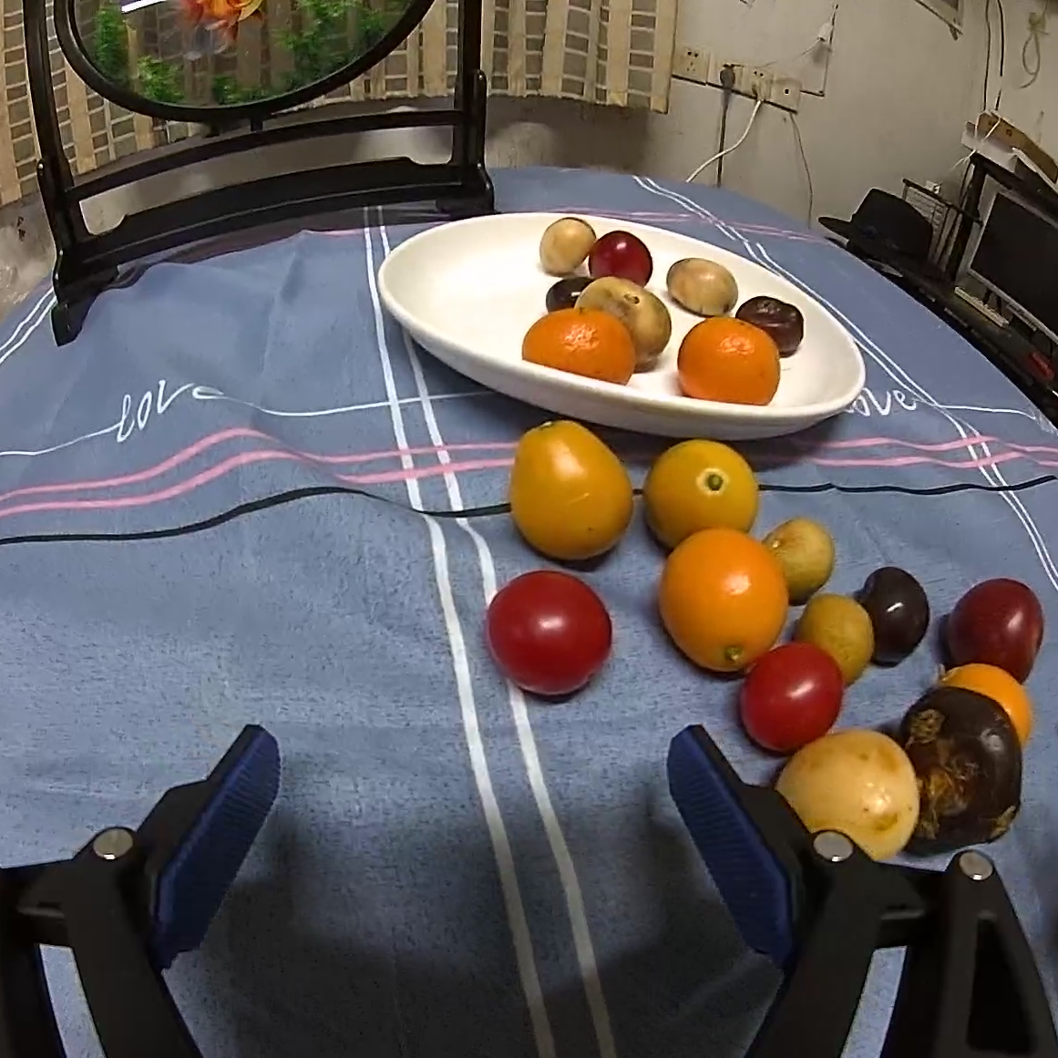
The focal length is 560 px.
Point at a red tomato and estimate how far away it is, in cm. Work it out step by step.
Position in the image: (549, 631)
Endpoints: (503, 587), (592, 676)
Span in pixels = sqrt((592 - 503)**2 + (676 - 587)**2) = 126 px
True span ~ 3.1 cm
Distance from the camera = focal length * true span / span in pixels = 560 * 3.1 / 126 = 13.8 cm
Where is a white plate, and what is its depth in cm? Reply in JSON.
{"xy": [463, 285], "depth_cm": 28.7}
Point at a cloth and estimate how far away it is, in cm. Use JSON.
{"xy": [473, 956], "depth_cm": 10.3}
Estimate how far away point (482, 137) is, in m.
0.349
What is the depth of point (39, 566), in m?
0.168
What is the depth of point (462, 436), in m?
0.214
